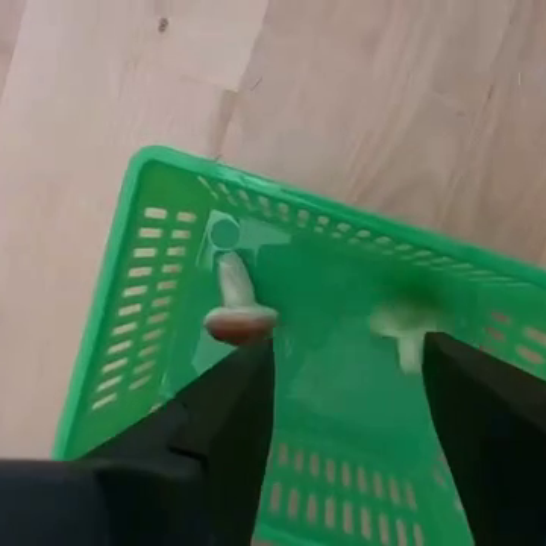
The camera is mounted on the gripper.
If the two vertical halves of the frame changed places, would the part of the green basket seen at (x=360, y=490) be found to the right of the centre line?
no
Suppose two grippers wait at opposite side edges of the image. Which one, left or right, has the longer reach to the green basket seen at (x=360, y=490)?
left
